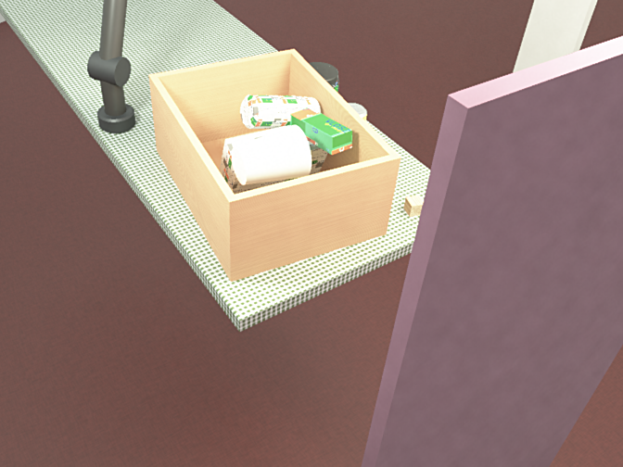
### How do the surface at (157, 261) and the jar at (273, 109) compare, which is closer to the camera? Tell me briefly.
It looks like the jar at (273, 109) is nearer.

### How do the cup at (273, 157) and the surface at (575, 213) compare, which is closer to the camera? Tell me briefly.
It looks like the surface at (575, 213) is nearer.

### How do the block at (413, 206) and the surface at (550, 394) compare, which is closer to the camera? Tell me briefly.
It looks like the surface at (550, 394) is nearer.

